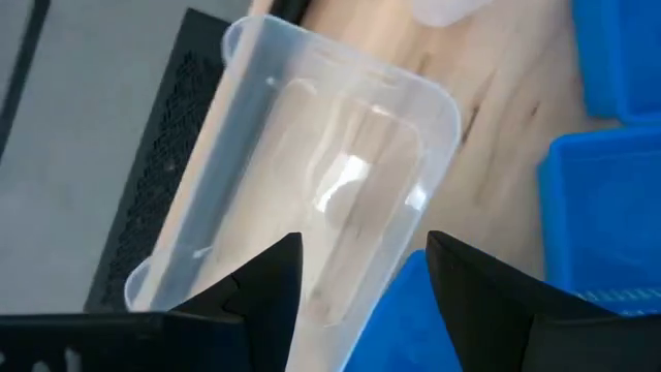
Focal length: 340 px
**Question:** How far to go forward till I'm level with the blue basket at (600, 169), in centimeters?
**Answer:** 12

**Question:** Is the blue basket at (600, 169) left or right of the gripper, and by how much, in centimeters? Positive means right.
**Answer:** +17

